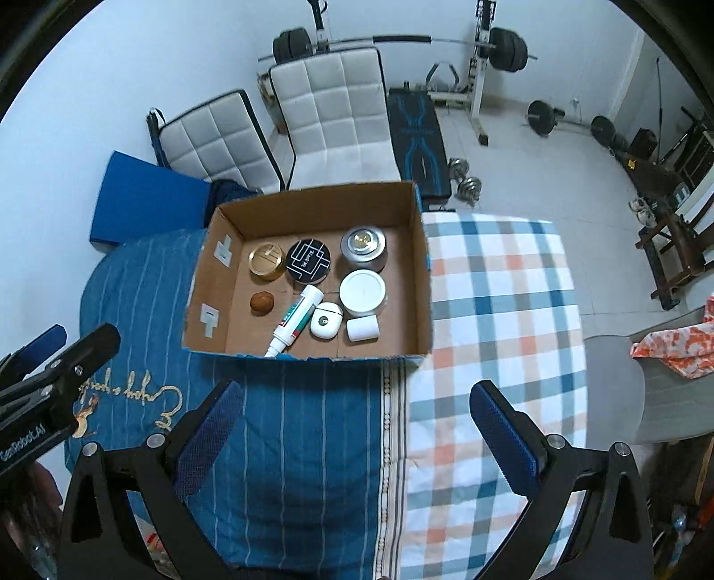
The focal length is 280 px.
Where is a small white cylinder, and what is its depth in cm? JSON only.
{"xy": [363, 329], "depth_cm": 42.3}
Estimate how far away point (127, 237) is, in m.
0.616
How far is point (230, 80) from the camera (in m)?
1.047
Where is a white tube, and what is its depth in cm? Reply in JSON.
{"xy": [296, 326], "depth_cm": 43.6}
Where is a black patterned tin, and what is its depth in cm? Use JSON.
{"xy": [309, 260], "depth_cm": 47.9}
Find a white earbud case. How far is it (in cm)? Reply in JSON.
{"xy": [326, 319], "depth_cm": 44.0}
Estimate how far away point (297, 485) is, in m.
0.373
